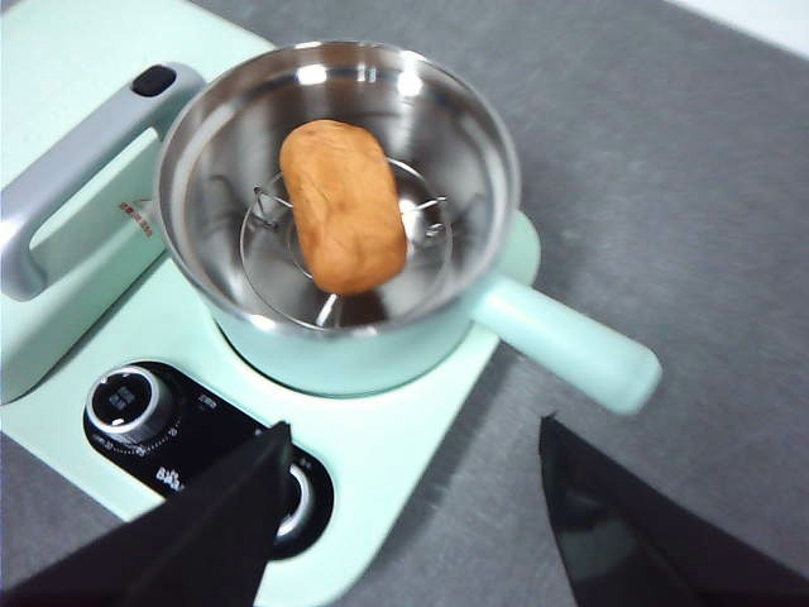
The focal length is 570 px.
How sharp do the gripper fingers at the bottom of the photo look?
The dark gripper fingers look blurry and out of focus.
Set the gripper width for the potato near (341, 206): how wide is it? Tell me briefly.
Around 4.8 cm across.
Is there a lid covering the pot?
No, the pot is open at the top.
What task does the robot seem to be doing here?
Handling food in a pot
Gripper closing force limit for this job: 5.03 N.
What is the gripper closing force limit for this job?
The gripper closing force limit is 5.03 N.
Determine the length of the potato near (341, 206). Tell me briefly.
close to 8.4 cm
